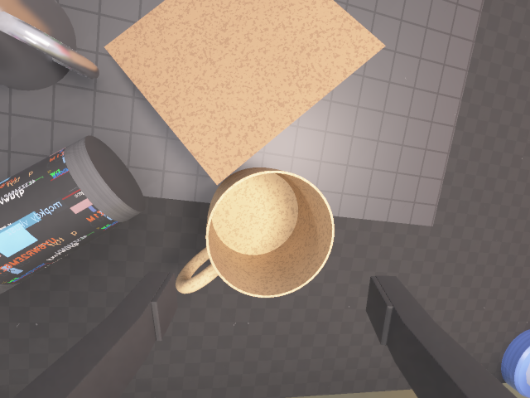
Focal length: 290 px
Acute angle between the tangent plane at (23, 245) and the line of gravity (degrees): 69
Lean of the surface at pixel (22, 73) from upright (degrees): 0
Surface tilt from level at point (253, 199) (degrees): 0
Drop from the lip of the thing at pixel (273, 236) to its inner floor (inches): 3.0
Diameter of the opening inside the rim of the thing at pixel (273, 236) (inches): 3.5
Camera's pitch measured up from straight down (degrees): 14
